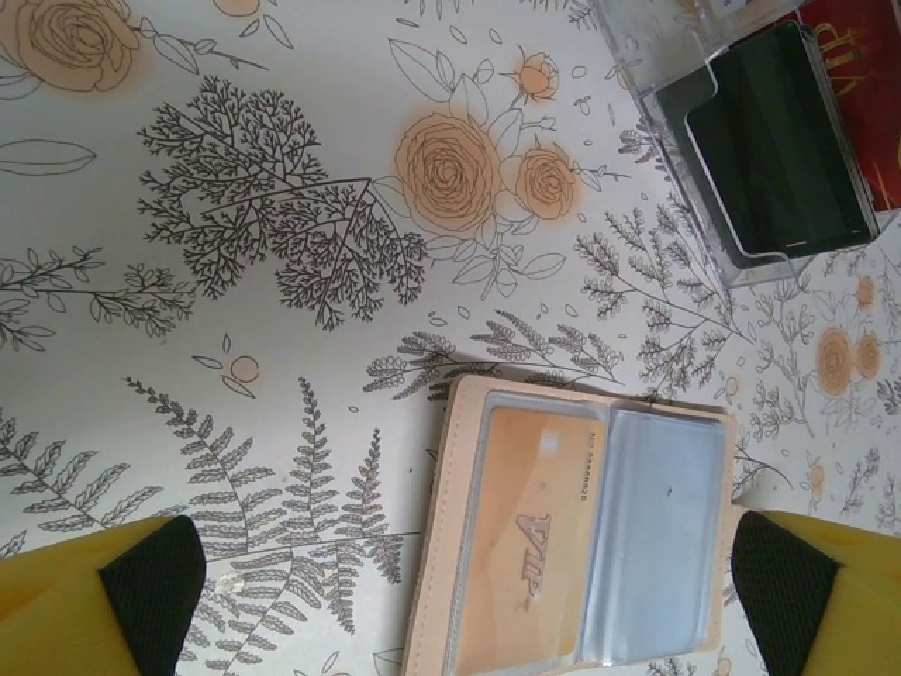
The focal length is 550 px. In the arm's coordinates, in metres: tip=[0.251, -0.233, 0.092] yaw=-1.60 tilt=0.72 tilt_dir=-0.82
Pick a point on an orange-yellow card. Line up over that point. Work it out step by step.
Orange-yellow card: pixel (528, 528)
Going straight down, the gripper lands at: (321, 465)
Error right in the image ≈ 0.069 m
Error up in the image ≈ -0.027 m
Image right, in the arm's axes = (cos(yaw), sin(yaw)) = (cos(-1.60), sin(-1.60)) = (-0.029, -1.000)
Image up, in the arm's axes = (-sin(yaw), cos(yaw)) = (1.000, -0.029)
Move = error right × image right + error up × image up = 0.069 × (-0.029, -1.000) + (-0.027) × (1.000, -0.029) = (-0.029, -0.068) m
Goal = tip + move = (0.251, -0.233) + (-0.029, -0.068) = (0.222, -0.301) m
Length of the move = √((-0.029)² + (-0.068)²) = 0.074 m
Lined up already (within 0.02 m)? 0.074 ≥ 0.02, so no
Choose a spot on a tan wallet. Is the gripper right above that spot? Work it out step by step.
Tan wallet: pixel (451, 466)
Going straight down, the gripper lands at: (321, 465)
Error right in the image ≈ 0.038 m
Error up in the image ≈ -0.003 m
Image right, in the arm's axes = (cos(yaw), sin(yaw)) = (cos(-1.60), sin(-1.60)) = (-0.029, -1.000)
Image up, in the arm's axes = (-sin(yaw), cos(yaw)) = (1.000, -0.029)
Move = error right × image right + error up × image up = 0.038 × (-0.029, -1.000) + (-0.003) × (1.000, -0.029) = (-0.004, -0.038) m
Goal = tip + move = (0.251, -0.233) + (-0.004, -0.038) = (0.247, -0.271) m
Length of the move = √((-0.004)² + (-0.038)²) = 0.038 m
Lined up (within 0.02 m)? 0.038 ≥ 0.02, so no
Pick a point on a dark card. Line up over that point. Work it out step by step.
Dark card: pixel (775, 148)
Going straight down, the gripper lands at: (321, 465)
Error right in the image ≈ 0.170 m
Error up in the image ≈ 0.113 m
Image right, in the arm's axes = (cos(yaw), sin(yaw)) = (cos(-1.60), sin(-1.60)) = (-0.029, -1.000)
Image up, in the arm's axes = (-sin(yaw), cos(yaw)) = (1.000, -0.029)
Move = error right × image right + error up × image up = 0.170 × (-0.029, -1.000) + 0.113 × (1.000, -0.029) = (0.108, -0.173) m
Goal = tip + move = (0.251, -0.233) + (0.108, -0.173) = (0.359, -0.406) m
Length of the move = √(0.108² + (-0.173)²) = 0.204 m
Lined up already (within 0.02 m)? 0.204 ≥ 0.02, so no
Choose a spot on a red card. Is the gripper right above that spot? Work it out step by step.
Red card: pixel (852, 58)
Going straight down, the gripper lands at: (321, 465)
Error right in the image ≈ 0.176 m
Error up in the image ≈ 0.138 m
Image right, in the arm's axes = (cos(yaw), sin(yaw)) = (cos(-1.60), sin(-1.60)) = (-0.029, -1.000)
Image up, in the arm's axes = (-sin(yaw), cos(yaw)) = (1.000, -0.029)
Move = error right × image right + error up × image up = 0.176 × (-0.029, -1.000) + 0.138 × (1.000, -0.029) = (0.133, -0.180) m
Goal = tip + move = (0.251, -0.233) + (0.133, -0.180) = (0.384, -0.413) m
Length of the move = √(0.133² + (-0.180)²) = 0.224 m
Lined up (within 0.02 m)? 0.224 ≥ 0.02, so no
